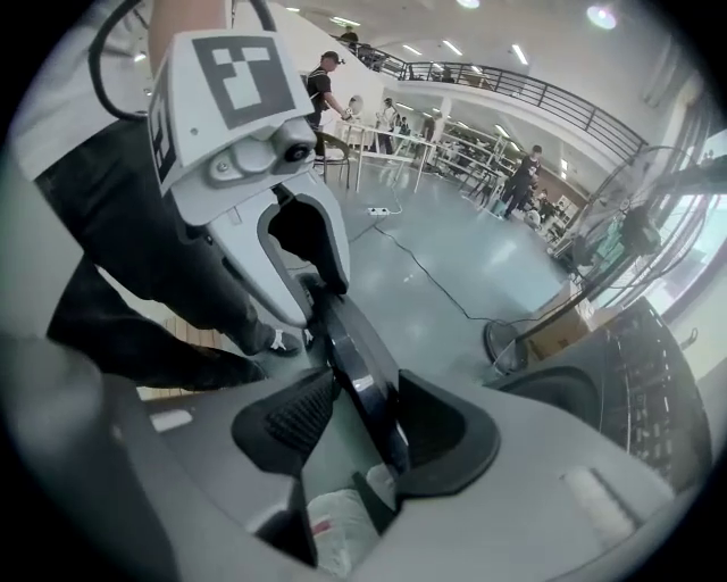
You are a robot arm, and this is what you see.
Find the depth of the spot at pixel (391, 275). Report lengths in m. Answer in a sentence.

The picture puts the spot at pixel (391, 275) at a depth of 1.21 metres.

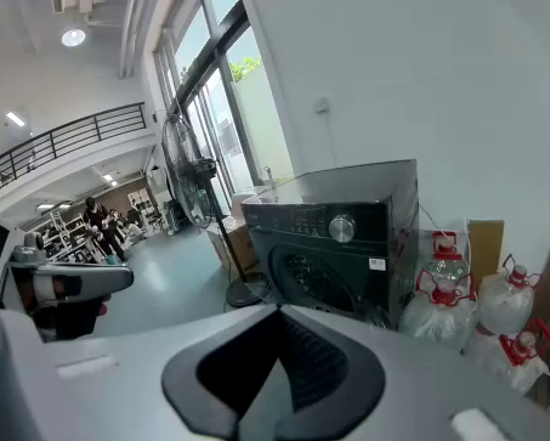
Find the depth of the spot at pixel (190, 82). Report lengths in m. Answer in a sentence.

The picture puts the spot at pixel (190, 82) at a depth of 2.21 metres.

